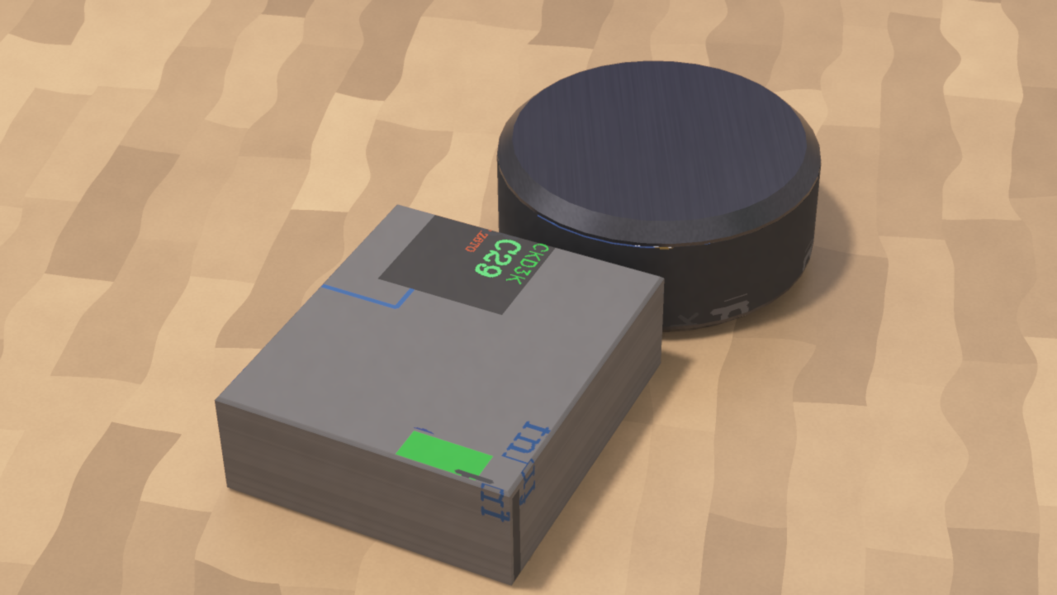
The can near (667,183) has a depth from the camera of 49.2 cm.
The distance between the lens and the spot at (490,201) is 54.8 cm.
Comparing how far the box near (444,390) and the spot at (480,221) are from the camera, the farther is the spot at (480,221).
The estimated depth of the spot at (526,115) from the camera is 51.8 cm.
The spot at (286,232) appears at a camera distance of 53.7 cm.
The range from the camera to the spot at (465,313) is 46.1 cm.
